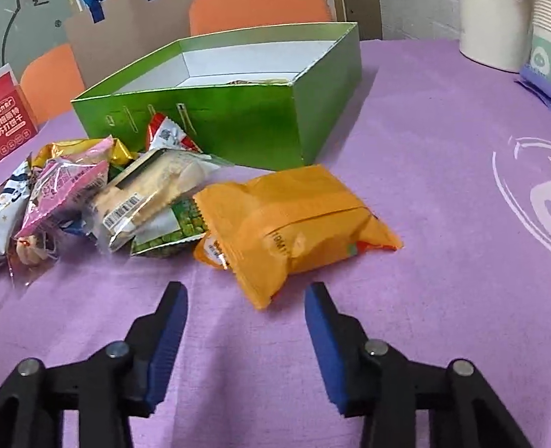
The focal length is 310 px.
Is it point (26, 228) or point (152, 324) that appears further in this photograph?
point (26, 228)

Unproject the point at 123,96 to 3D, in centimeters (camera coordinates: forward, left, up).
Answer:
(23.3, 13.4, 11.4)

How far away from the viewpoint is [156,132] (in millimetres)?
211

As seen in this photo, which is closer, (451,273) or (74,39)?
(451,273)

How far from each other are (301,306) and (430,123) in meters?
0.204

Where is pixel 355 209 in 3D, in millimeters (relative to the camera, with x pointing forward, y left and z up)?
(155, -41, 7)

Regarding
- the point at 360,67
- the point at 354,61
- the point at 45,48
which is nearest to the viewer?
the point at 354,61

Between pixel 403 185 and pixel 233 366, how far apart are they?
152 mm

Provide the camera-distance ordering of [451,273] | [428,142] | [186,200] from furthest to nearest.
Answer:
[428,142]
[186,200]
[451,273]

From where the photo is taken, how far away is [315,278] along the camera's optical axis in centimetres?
15.7

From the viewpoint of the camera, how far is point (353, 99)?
0.954 ft

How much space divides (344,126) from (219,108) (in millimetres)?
113

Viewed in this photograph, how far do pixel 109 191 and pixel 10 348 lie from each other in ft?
0.450

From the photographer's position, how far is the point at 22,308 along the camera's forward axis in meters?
0.164

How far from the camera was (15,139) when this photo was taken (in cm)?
42.3

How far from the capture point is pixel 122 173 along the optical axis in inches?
7.14

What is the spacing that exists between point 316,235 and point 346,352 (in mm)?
67

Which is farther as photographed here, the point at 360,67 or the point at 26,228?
the point at 360,67

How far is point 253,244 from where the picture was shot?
13.8 centimetres

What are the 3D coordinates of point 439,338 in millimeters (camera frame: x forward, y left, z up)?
(121, -77, -53)

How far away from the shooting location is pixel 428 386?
0.067 m

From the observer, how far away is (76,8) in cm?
75.5

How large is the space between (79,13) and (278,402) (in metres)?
1.015
